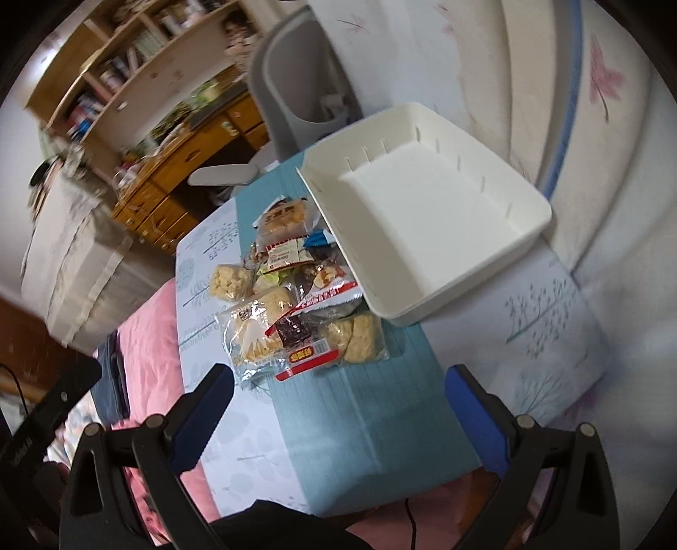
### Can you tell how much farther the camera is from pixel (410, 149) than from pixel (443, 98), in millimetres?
110

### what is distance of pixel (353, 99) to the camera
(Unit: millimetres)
578

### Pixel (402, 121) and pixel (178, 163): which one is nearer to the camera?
pixel (402, 121)

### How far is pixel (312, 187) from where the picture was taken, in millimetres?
366

